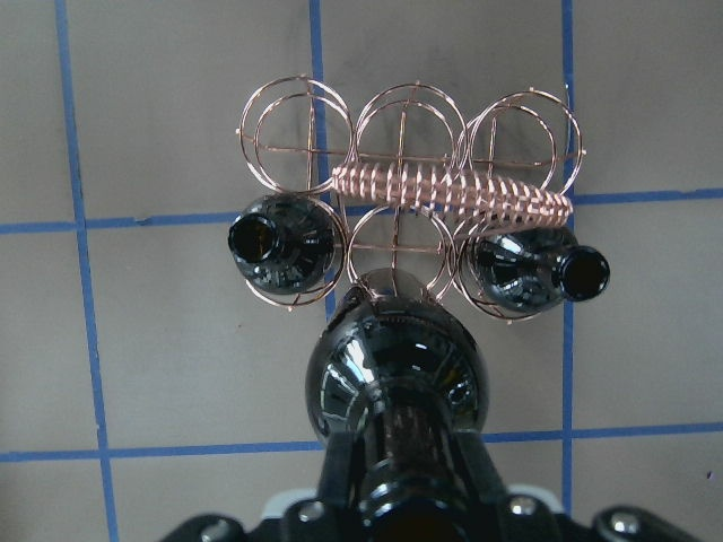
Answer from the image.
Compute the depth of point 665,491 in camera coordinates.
54.3 cm

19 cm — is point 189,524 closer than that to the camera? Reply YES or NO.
YES

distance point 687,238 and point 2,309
68.8 cm

